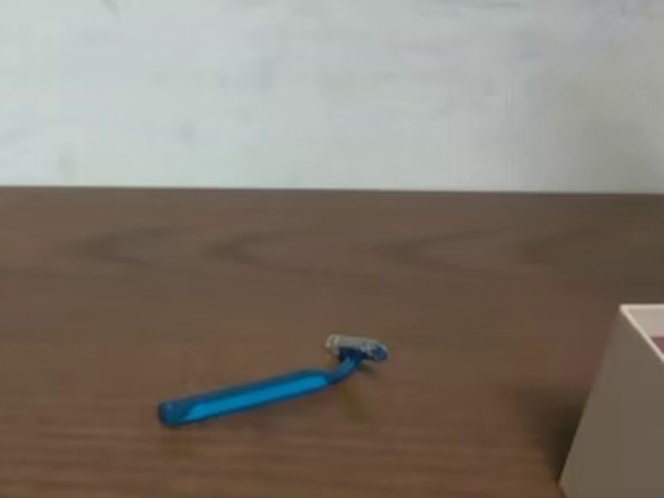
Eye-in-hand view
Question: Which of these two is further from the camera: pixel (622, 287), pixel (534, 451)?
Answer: Pixel (622, 287)

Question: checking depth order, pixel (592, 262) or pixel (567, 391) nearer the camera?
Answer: Pixel (567, 391)

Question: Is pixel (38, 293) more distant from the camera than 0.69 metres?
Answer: No

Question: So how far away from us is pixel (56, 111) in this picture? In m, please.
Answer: 0.568 metres

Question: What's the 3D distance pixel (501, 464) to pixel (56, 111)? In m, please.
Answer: 0.386 metres

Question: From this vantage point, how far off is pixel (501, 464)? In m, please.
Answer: 0.373 metres

